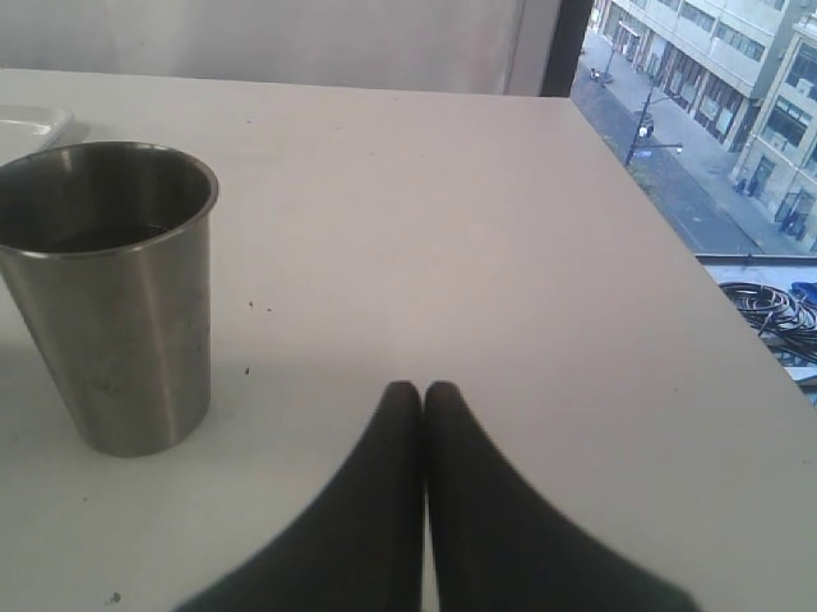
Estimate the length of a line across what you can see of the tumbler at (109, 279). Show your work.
Physical size ≈ 14.5 cm
Opposite edges: (109, 142), (109, 454)
Size in the image = 454 - 142 = 312 px
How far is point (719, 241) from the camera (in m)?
1.854
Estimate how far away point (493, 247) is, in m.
0.474
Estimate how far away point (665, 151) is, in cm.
212.7
